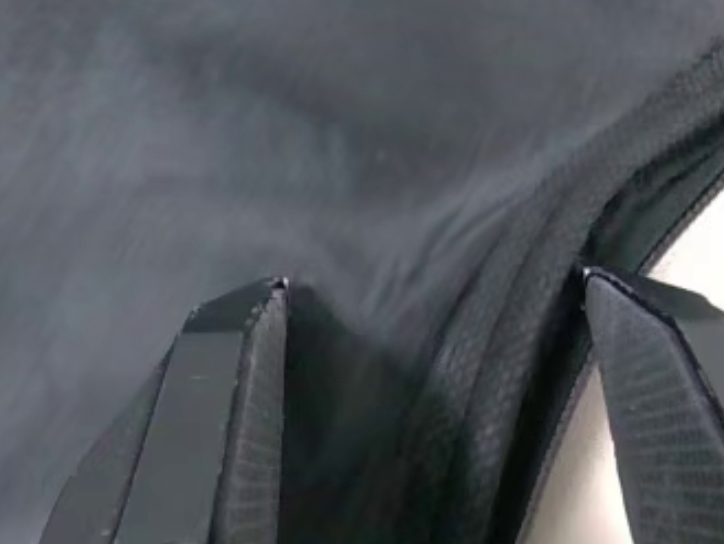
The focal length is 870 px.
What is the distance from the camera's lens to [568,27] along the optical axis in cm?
10.9

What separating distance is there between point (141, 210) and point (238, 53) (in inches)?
0.96

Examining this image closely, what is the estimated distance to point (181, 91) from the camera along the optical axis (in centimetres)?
11.1

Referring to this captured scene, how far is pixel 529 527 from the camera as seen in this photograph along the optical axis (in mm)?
100

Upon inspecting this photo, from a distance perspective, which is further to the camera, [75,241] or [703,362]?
[75,241]

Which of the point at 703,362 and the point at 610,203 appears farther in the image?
the point at 610,203

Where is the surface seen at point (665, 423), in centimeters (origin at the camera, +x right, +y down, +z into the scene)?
(2.6, 1.3, 7.7)

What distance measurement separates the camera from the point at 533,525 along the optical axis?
4.06 inches

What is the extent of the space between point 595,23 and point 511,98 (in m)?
0.01

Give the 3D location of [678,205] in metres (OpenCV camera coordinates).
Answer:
(0.037, -0.008, 0.102)

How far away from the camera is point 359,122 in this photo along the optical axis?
0.11 m

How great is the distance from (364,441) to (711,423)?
0.122 ft

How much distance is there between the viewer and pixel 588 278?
0.09m

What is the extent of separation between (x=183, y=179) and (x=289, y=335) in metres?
0.03

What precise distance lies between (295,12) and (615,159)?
45 millimetres

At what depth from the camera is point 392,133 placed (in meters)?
0.11

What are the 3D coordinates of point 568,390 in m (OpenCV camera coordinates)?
(0.022, 0.013, 0.094)

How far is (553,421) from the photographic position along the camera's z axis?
94mm

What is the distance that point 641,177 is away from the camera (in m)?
0.10
